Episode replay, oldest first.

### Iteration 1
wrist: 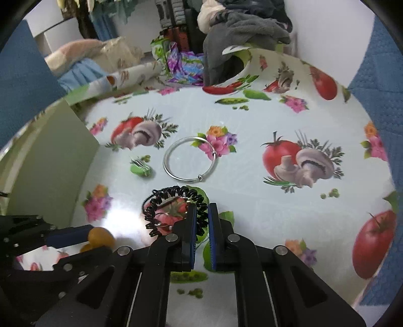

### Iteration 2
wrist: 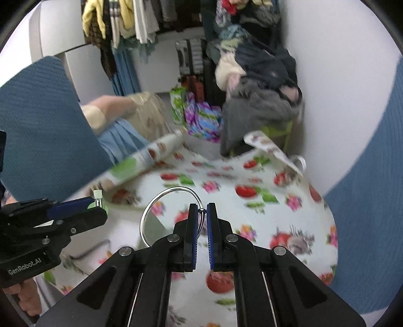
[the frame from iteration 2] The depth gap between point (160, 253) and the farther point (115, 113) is 17.6 in.
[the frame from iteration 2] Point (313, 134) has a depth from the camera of 23.3 in.
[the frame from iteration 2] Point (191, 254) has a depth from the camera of 2.7 in.
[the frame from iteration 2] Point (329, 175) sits 17.5 in from the camera.
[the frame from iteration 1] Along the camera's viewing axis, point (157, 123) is 9.0 in out.
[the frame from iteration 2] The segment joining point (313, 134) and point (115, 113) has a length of 35.0 in.
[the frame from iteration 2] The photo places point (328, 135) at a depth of 17.9 in.
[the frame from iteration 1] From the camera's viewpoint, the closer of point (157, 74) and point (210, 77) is point (157, 74).
